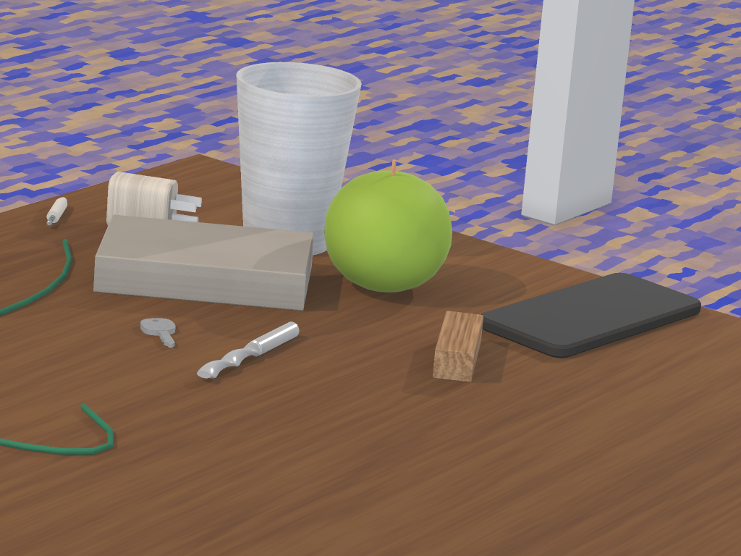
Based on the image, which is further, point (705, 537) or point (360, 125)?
point (360, 125)

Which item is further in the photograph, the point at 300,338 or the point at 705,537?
the point at 300,338

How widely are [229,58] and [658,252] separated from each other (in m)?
1.231

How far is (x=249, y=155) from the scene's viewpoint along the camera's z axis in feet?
6.098

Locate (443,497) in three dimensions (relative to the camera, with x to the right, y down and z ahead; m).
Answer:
(0.039, 0.119, 1.519)

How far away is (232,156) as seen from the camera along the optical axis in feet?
15.802

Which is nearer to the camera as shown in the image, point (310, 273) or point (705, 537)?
point (705, 537)

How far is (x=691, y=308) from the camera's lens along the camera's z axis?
182.2 centimetres

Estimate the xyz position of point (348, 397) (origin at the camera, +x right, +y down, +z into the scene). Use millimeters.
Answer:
(-13, 70, 1646)

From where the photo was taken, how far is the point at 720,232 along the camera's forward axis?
15.206 ft

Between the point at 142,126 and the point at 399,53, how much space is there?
78.4 cm

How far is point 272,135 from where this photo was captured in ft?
6.036

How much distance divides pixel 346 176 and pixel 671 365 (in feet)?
9.969

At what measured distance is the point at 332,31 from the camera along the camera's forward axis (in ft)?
18.625

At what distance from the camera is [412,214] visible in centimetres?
178.3

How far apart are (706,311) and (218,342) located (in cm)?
33.7

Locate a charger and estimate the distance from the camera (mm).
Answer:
(148, 198), 1881 mm

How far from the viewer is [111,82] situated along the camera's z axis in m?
5.187
